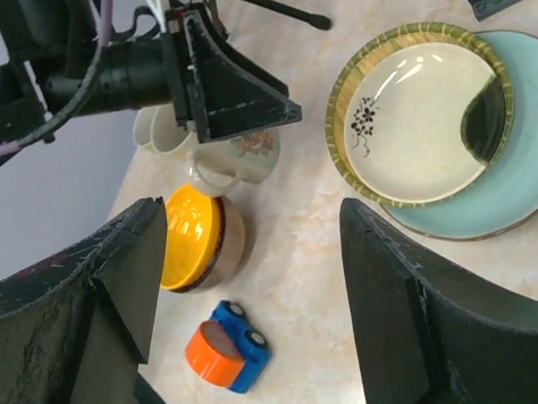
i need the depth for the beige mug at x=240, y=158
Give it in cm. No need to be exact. 58 cm.
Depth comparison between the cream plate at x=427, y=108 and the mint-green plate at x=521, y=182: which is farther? The cream plate.
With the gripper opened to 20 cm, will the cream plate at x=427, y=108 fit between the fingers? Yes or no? Yes.
